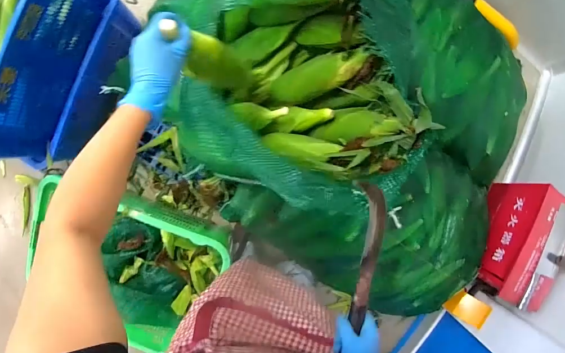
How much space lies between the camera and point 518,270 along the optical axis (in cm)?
80.2

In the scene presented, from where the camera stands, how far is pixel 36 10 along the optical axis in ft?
2.118

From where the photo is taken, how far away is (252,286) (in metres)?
0.753

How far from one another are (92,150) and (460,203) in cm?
96.1

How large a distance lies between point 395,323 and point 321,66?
119.4 cm

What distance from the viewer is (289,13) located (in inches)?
26.82

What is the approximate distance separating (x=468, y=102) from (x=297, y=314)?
0.756 m

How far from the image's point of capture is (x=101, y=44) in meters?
0.948

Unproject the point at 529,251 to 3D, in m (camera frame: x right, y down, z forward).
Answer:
(0.706, 0.234, 0.793)

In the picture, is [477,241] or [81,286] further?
[477,241]

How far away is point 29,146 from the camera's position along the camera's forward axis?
862 mm

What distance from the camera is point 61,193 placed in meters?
0.306

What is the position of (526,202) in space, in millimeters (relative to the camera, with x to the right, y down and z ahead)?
(776, 104, 901)

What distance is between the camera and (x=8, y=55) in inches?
24.54

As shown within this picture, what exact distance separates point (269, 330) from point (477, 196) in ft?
2.473

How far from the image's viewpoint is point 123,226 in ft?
3.393

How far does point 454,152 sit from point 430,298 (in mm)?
442

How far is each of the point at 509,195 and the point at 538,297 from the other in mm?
359

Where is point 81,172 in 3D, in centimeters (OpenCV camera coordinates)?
(-21.2, 0.0, 32.4)
